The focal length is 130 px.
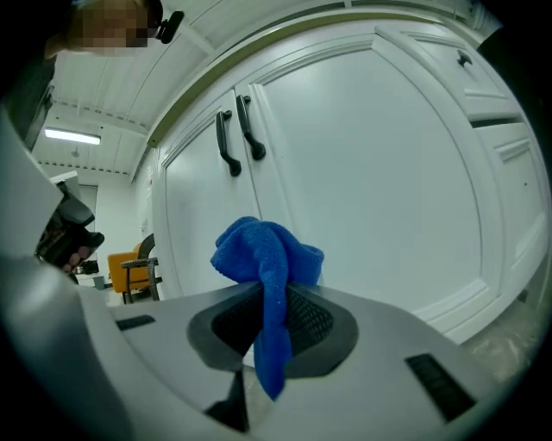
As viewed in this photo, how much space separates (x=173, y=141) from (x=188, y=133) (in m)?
0.078

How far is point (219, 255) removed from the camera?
105mm

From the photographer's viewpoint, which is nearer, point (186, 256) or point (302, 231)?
point (302, 231)

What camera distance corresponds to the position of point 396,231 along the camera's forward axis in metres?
0.093

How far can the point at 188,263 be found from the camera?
210mm

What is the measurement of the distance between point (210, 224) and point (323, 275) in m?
0.167

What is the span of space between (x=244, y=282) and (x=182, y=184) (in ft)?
0.775

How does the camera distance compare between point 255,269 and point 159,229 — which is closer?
point 255,269

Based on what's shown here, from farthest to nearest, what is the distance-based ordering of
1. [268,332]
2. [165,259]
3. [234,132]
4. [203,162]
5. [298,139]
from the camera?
[165,259]
[203,162]
[234,132]
[298,139]
[268,332]

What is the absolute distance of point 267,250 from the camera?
0.101 m

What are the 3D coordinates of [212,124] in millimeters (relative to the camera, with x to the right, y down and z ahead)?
(-117, -171, 194)

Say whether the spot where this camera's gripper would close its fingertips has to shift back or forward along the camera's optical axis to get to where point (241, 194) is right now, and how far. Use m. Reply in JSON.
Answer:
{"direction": "forward", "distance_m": 0.052}

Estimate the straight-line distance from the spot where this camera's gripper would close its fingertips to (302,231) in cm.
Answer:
5.6

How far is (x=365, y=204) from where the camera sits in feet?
0.345

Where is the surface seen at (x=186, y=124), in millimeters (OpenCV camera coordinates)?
(-210, -218, 229)

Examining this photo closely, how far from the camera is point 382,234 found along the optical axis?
0.322ft

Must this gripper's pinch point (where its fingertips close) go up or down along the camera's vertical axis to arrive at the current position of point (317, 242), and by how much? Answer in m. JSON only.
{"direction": "up", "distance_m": 0.028}

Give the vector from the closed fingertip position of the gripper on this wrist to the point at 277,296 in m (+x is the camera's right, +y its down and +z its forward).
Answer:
(0.008, 0.010, -0.013)

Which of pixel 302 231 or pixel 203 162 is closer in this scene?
pixel 302 231

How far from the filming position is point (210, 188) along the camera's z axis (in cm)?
18.6

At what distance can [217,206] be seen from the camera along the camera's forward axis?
0.582ft

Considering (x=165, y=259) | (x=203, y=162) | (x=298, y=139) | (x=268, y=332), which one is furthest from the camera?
(x=165, y=259)

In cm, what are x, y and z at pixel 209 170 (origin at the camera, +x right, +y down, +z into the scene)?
(-10.8, -7.5, 18.9)

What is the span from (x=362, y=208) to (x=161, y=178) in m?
0.418

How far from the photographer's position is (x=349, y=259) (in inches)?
4.30

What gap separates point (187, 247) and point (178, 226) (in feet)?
0.166

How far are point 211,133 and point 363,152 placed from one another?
235mm
